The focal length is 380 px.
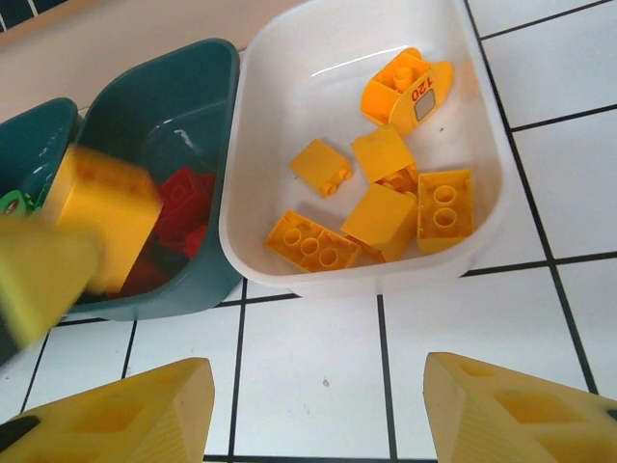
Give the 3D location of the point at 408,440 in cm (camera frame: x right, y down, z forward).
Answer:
(5.4, 10.9, 20.2)

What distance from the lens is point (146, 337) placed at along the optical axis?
0.972 feet

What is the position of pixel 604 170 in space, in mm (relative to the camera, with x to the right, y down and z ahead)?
(180, -39, 228)

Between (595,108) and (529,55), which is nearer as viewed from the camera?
(595,108)

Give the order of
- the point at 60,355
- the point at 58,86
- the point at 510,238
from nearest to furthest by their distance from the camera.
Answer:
1. the point at 510,238
2. the point at 60,355
3. the point at 58,86

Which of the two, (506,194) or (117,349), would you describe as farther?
(117,349)

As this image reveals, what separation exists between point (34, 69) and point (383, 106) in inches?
17.29

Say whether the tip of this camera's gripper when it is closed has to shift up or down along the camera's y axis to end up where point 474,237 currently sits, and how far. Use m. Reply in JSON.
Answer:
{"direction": "up", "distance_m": 0.033}

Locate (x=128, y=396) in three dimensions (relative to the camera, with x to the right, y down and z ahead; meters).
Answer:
(-0.034, 0.030, 0.071)

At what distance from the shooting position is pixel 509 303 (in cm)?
21.4

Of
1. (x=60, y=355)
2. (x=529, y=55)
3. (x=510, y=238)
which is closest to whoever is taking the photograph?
(x=510, y=238)

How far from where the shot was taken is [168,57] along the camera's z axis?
0.347 m

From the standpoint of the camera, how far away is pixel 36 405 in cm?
30.5

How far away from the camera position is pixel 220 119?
0.376 meters

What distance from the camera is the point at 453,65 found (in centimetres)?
27.1

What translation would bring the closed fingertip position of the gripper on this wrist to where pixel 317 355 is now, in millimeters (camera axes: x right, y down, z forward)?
(4, 41, 148)

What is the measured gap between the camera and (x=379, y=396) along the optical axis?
0.712 ft

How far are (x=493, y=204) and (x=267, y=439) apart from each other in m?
0.185

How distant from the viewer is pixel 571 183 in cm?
23.2

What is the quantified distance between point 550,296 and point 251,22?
1.234ft

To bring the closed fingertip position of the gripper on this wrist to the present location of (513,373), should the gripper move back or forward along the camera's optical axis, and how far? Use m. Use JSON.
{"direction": "back", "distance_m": 0.017}

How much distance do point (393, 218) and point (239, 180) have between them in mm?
104

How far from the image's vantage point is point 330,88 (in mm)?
341

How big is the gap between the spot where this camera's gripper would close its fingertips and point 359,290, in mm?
130

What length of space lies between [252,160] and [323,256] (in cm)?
8.9

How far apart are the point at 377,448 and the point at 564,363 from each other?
0.107 meters
